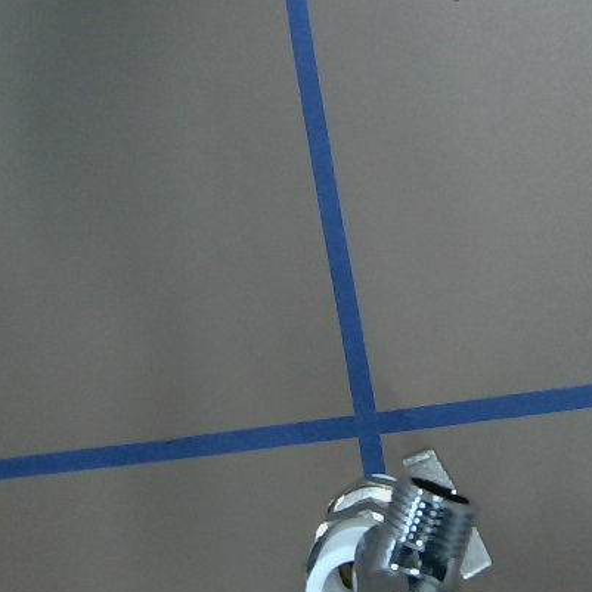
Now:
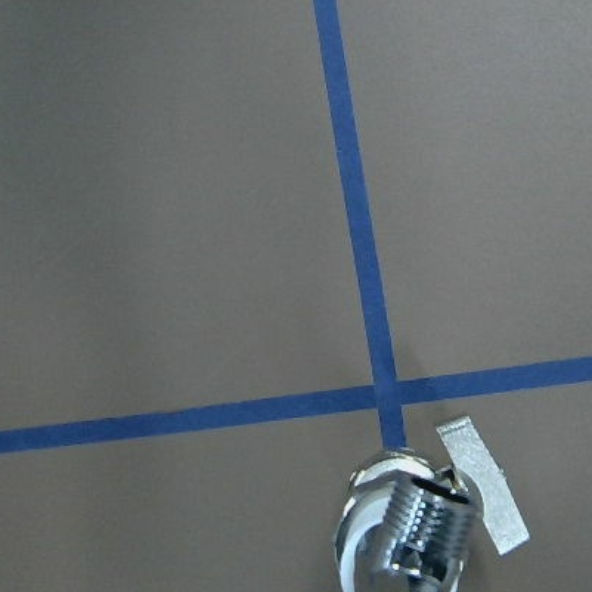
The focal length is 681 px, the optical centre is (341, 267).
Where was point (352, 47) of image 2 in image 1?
[331, 99]
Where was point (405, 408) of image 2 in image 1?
[383, 437]
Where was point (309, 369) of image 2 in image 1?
[294, 401]
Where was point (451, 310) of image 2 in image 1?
[425, 345]
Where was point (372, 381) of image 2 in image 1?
[353, 412]
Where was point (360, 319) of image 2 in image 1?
[341, 354]
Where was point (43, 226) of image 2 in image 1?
[51, 269]
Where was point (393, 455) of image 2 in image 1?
[369, 483]
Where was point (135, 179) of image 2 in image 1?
[133, 224]
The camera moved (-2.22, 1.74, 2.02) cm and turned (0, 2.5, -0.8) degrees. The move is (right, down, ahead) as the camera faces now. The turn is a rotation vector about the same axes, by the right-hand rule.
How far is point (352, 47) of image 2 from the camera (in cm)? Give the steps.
Same point in image 1: (331, 99)
Lens distortion: small
Corrected for the turn = (331, 99) rotated by (0, -2.5, 0.8) degrees = (304, 98)
Disparity in y = 98 - 47 = 51 px
Pixels from centre = 98 - 267 = -169 px
Depth = (focal length × move down - pixels from centre × move ahead) / disparity = (681 × 1.74 - (-169) × 2.02) / 51 = (1184.94 - (-341.38)) / 51 = 1526.32 / 51 = 29.9 cm
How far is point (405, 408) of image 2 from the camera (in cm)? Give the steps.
Same point in image 1: (383, 437)
Lens distortion: small
Corrected for the turn = (383, 437) rotated by (0, -2.5, 0.8) degrees = (351, 437)
Disparity in x = 351 - 405 = -54 px
Pixels from centre = 351 - 341 = 10 px
Depth = (focal length × move right - pixels from centre × move ahead) / disparity = (681 × (-2.22) - 10 × 2.02) / (-54) = (-1511.82 - 20.2) / (-54) = -1532.02 / (-54) = 28.4 cm
